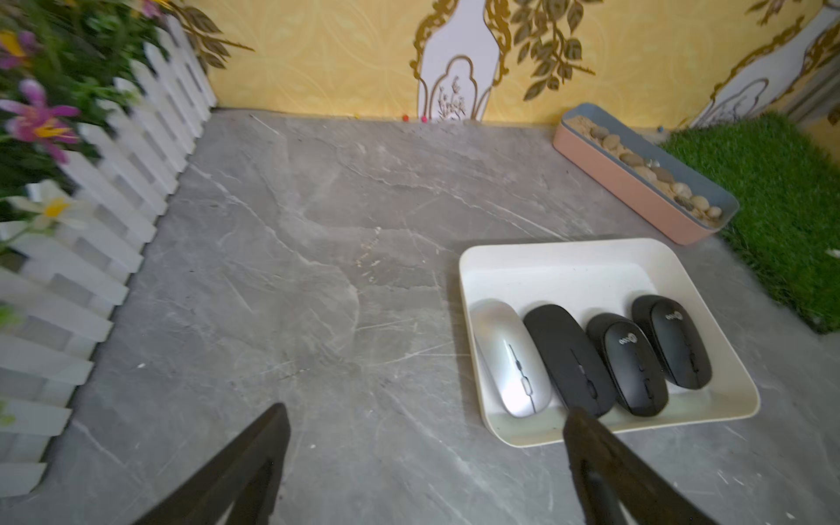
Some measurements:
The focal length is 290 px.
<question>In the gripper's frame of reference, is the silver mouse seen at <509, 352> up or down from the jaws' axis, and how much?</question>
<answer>down by 128 mm</answer>
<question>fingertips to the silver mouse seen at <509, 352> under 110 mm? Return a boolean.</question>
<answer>false</answer>
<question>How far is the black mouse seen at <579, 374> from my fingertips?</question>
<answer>261 mm</answer>
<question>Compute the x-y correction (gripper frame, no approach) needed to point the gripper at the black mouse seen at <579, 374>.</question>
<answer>right by 158 mm, down by 143 mm</answer>
